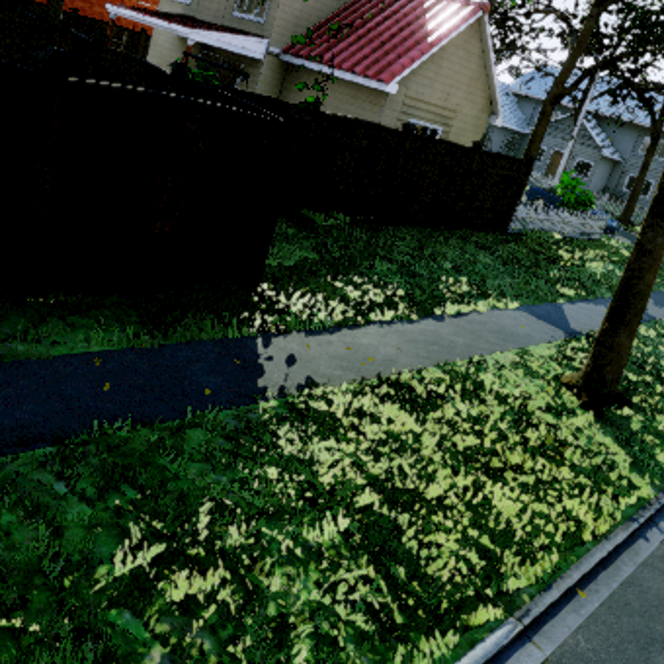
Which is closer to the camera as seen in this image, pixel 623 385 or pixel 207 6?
pixel 623 385

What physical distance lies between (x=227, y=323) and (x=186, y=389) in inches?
68.0

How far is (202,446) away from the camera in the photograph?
546cm

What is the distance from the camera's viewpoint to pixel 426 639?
15.0ft

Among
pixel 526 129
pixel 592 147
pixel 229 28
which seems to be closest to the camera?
pixel 229 28

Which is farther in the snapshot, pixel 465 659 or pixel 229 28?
pixel 229 28

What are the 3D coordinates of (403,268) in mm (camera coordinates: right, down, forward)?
(1393, -1310, 12204)

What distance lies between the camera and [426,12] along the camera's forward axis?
19.9 m

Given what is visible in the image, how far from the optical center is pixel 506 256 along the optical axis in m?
15.8

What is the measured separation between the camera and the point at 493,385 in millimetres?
8372

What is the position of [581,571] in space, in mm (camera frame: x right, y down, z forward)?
(2102, 1962, 5709)

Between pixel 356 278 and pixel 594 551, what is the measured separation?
5.49m

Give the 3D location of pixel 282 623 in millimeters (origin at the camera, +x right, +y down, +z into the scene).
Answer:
(-318, 1791, 4258)

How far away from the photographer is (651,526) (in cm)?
685

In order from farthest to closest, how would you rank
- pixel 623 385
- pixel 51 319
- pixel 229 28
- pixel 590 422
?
pixel 229 28, pixel 623 385, pixel 590 422, pixel 51 319

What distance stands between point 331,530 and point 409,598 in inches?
28.6

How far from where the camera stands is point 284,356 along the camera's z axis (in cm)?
739

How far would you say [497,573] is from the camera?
17.7 feet

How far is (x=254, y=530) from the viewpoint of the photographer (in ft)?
15.8

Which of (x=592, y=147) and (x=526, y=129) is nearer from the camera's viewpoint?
(x=592, y=147)

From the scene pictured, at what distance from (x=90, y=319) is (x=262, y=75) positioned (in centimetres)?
1679

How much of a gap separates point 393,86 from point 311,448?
590 inches

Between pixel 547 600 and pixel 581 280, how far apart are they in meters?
12.7
